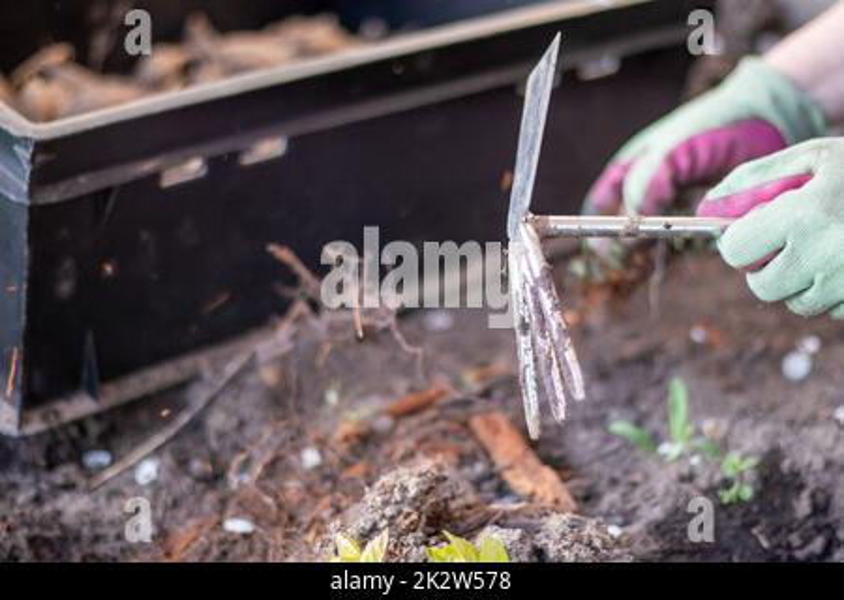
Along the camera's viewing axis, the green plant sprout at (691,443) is 1.26 metres out.
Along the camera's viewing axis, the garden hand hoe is 1.04 metres out.
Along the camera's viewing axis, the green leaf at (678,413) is 1.27 metres out.
